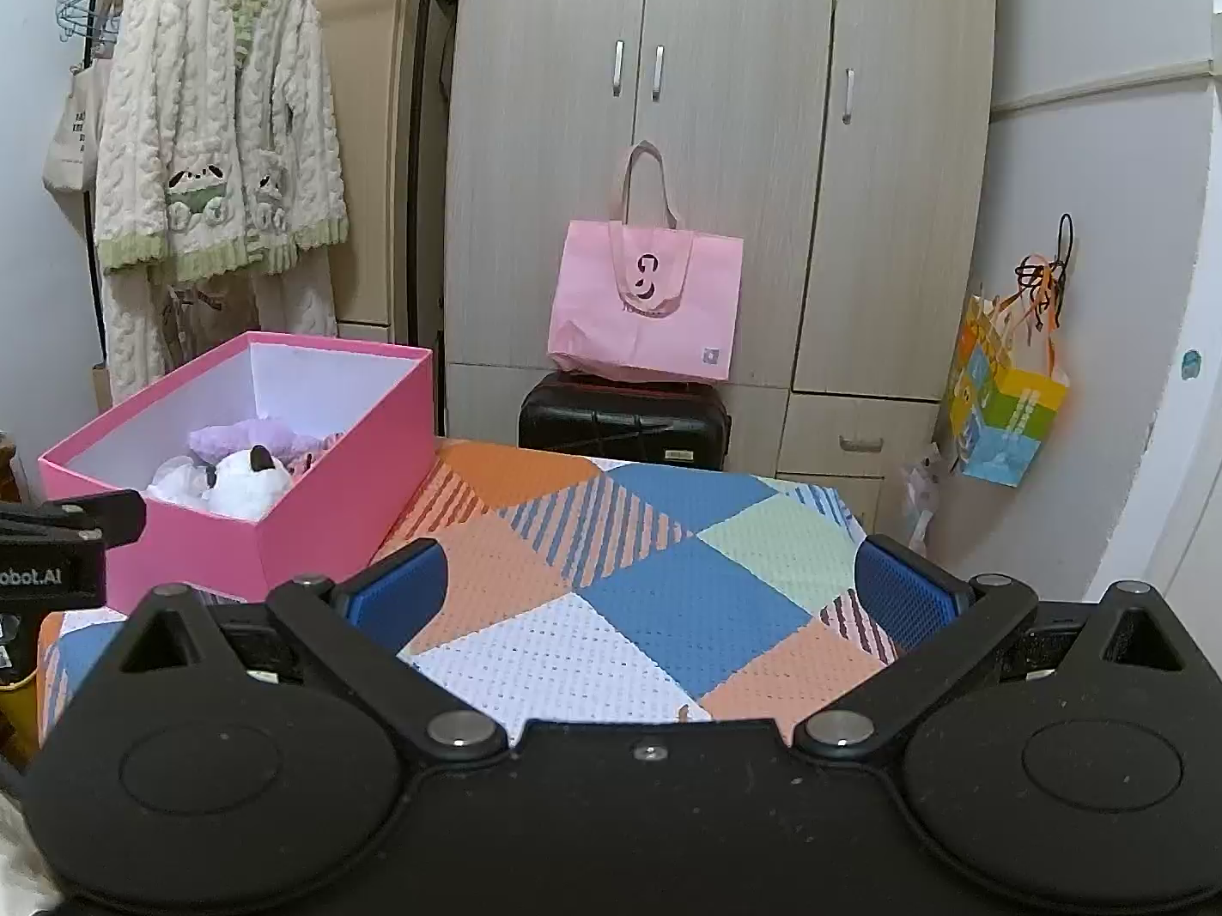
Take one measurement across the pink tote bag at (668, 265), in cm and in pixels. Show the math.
Real size ≈ 30.9 cm
Endpoints: (563, 251), (739, 275)
Size in the image = √((739 − 563)² + (275 − 251)²) = 178 px
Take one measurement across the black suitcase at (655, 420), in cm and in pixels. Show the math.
Real size ≈ 35.2 cm
Endpoints: (522, 406), (729, 429)
Size in the image = √((729 − 522)² + (429 − 406)²) = 208 px
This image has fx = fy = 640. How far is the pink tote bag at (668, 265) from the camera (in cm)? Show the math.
Distance from the camera = focal length × real size ÷ size in the image = 640 × 30.9 ÷ 178 = 111.1 cm
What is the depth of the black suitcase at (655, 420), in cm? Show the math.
Distance from the camera = focal length × real size ÷ size in the image = 640 × 35.2 ÷ 208 = 108.3 cm
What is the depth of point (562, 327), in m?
1.086
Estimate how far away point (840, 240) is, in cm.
115.7
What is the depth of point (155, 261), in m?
0.812
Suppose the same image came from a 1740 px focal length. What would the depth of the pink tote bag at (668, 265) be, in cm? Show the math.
Distance from the camera = focal length × real size ÷ size in the image = 1740 × 30.9 ÷ 178 = 302.1 cm
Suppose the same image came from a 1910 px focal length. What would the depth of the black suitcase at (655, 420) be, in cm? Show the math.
Distance from the camera = focal length × real size ÷ size in the image = 1910 × 35.2 ÷ 208 = 323.2 cm
